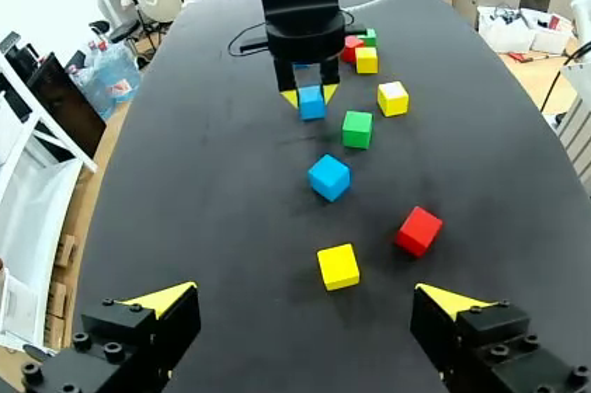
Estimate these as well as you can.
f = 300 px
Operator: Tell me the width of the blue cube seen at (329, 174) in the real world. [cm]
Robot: 4 cm
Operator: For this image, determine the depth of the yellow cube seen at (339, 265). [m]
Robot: 0.24 m
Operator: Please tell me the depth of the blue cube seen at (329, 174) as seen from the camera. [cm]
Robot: 29 cm
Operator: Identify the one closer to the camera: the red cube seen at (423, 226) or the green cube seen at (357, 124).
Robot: the red cube
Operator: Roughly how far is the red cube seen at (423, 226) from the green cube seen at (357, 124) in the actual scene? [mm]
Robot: 138 mm
